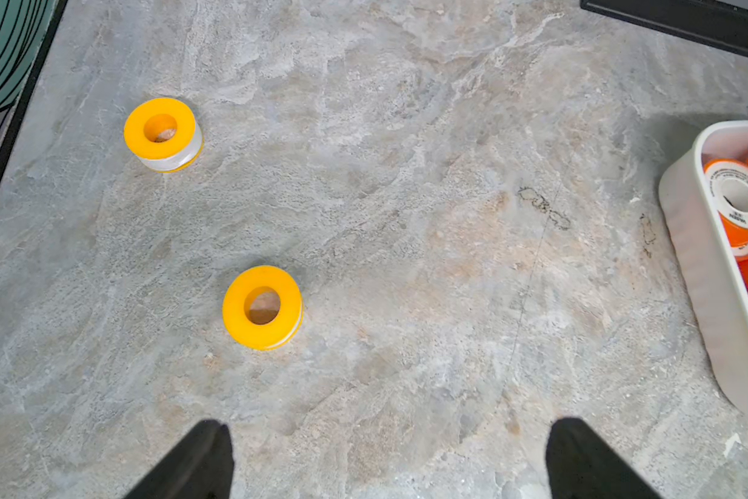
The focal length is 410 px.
> What's the distance from my viewpoint to the white storage box @ (734, 345)? In cm, please.
Maybe 32.3 centimetres.
> What left-right shift would put the TCP in line with the yellow sealing tape spool @ (262, 280)? In cm, please.
It comes to 10.4 centimetres left.
> Tell me which way, left or right, the TCP should go for the white storage box @ (734, 345).
Hmm, right.
> After going 9 centimetres forward, am I still short of the yellow sealing tape spool @ (262, 280)? Return a boolean.
True
